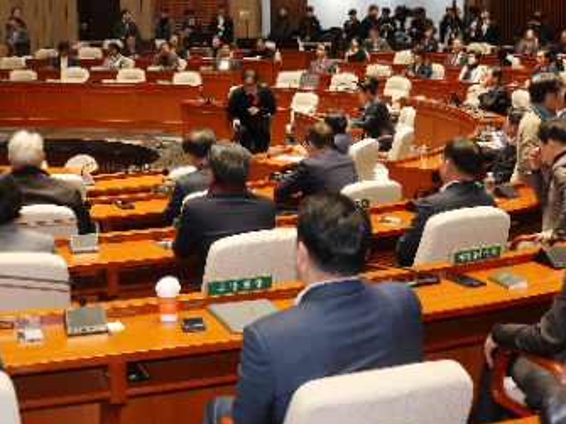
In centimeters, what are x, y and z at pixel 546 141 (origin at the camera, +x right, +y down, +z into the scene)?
(132, -35, 451)

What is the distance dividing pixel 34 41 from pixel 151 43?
8.32 feet

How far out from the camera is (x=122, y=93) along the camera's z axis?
13053 millimetres

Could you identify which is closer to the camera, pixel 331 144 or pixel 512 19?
pixel 331 144

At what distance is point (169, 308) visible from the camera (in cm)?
294

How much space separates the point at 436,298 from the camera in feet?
10.2

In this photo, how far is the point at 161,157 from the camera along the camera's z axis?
9285 mm

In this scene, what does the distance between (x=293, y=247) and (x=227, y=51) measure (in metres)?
10.8

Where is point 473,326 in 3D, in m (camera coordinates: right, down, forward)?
(0.71, 0.42, 3.38)

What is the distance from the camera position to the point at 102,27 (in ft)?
60.8

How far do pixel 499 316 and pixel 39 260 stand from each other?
5.50ft

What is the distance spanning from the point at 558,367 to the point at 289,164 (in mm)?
4478

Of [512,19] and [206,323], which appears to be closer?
[206,323]

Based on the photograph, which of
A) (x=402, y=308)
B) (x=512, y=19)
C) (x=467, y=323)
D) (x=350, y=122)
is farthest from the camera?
(x=512, y=19)

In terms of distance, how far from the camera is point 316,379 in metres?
2.03

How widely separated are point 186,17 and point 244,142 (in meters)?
7.90

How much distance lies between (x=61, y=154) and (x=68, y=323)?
27.1 feet

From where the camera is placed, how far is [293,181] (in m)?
5.42

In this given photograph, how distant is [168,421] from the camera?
3.00 meters

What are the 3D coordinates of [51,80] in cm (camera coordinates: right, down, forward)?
(-336, -192, 1337)

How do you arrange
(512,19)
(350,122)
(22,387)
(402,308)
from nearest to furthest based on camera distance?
1. (402,308)
2. (22,387)
3. (350,122)
4. (512,19)

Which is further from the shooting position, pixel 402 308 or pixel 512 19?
pixel 512 19

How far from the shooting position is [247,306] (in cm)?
297
